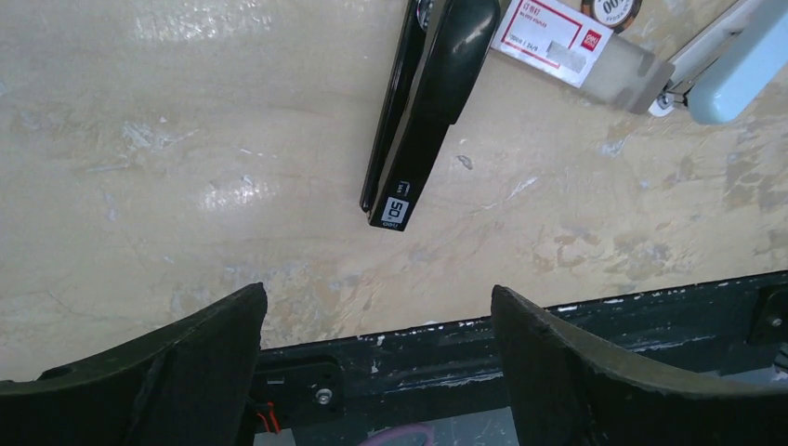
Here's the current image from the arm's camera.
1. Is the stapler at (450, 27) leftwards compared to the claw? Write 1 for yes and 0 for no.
0
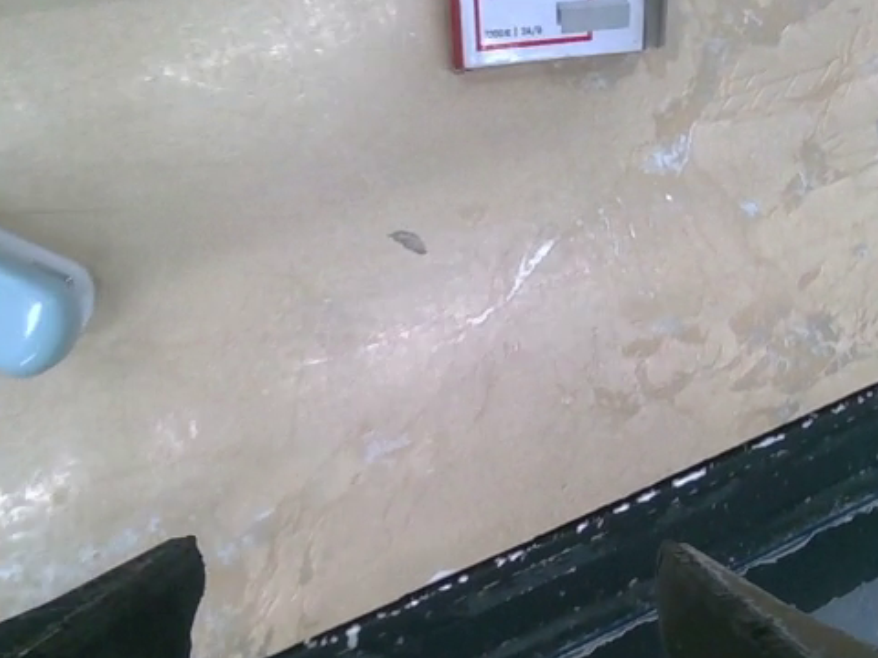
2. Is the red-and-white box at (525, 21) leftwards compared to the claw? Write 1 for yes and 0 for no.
0
